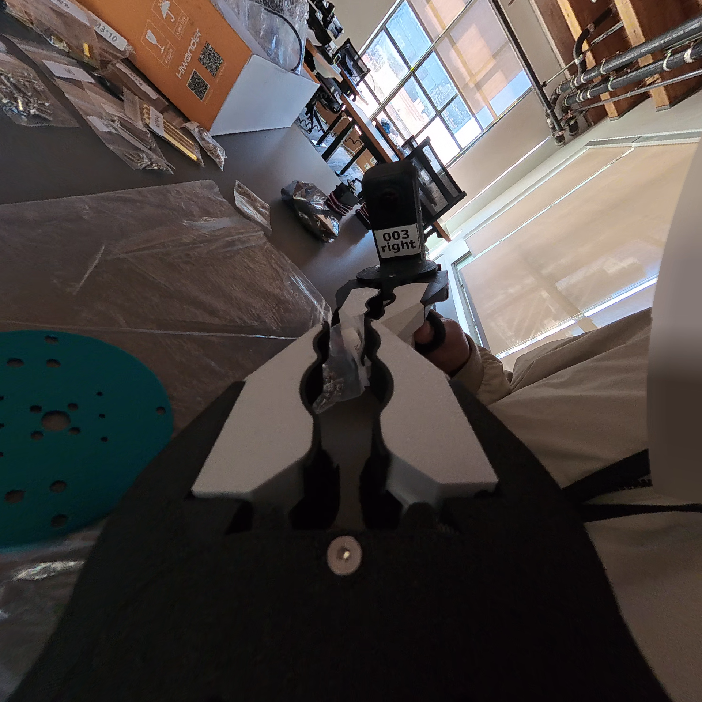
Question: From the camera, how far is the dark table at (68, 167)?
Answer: 169 millimetres

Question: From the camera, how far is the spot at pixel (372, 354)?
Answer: 131 millimetres

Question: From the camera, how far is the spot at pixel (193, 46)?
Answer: 257 millimetres

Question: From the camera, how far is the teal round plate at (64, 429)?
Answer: 111 millimetres

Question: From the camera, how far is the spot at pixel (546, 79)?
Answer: 4386 millimetres

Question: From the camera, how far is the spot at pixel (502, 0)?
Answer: 4008 millimetres

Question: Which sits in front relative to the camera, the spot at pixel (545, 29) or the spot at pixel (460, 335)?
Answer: the spot at pixel (460, 335)

